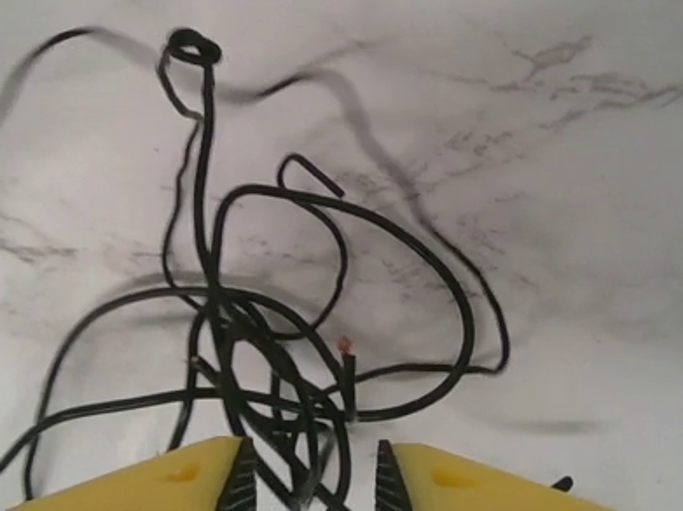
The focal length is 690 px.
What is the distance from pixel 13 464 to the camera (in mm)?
204

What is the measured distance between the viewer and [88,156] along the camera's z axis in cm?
19.6

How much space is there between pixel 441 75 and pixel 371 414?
0.086 meters

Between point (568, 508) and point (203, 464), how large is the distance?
0.041 m

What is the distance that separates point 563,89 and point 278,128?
0.071 m

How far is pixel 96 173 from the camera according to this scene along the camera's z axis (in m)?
0.196

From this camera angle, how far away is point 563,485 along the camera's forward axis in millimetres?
161

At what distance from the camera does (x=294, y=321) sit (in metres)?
0.180

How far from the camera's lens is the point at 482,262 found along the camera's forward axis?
0.167 m

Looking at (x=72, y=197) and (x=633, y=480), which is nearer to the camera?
(x=633, y=480)

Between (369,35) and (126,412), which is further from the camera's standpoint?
(126,412)

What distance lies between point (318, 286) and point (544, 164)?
63 mm

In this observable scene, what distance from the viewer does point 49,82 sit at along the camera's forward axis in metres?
0.200

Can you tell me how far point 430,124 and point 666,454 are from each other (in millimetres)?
92

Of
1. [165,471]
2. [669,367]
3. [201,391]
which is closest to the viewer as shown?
[165,471]

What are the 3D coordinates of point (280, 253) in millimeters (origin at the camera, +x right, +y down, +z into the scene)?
(-16, -1, 181)

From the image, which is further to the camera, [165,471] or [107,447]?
[107,447]

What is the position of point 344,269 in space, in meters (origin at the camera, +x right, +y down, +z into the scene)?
(0.001, 0.003, 0.176)

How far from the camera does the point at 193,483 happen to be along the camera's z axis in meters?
0.078

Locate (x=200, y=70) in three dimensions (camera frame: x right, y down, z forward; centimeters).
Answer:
(-3.9, -5.1, 18.6)

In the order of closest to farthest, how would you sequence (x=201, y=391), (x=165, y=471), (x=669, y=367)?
(x=165, y=471), (x=669, y=367), (x=201, y=391)

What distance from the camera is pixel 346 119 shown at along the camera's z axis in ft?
0.576

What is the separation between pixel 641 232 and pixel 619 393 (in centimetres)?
3.7
